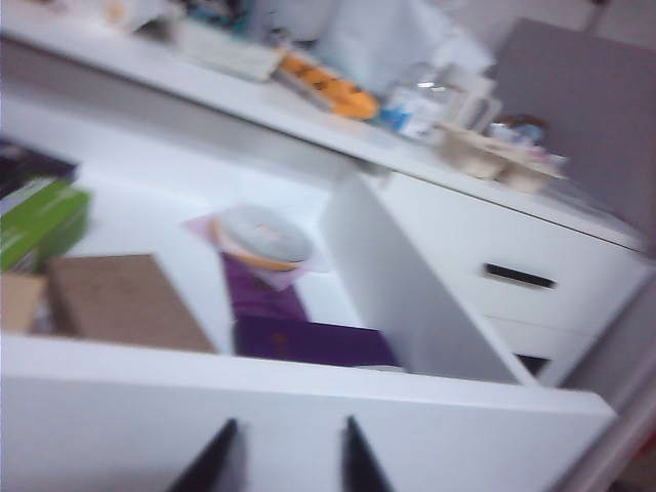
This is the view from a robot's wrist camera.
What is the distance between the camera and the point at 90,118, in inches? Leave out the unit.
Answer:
20
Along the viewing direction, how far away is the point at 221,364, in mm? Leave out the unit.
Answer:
191
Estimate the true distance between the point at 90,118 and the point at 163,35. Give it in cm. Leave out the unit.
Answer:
13
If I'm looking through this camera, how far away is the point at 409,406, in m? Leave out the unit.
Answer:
0.22
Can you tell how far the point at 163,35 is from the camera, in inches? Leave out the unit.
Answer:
21
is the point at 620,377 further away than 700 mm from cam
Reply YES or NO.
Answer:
YES
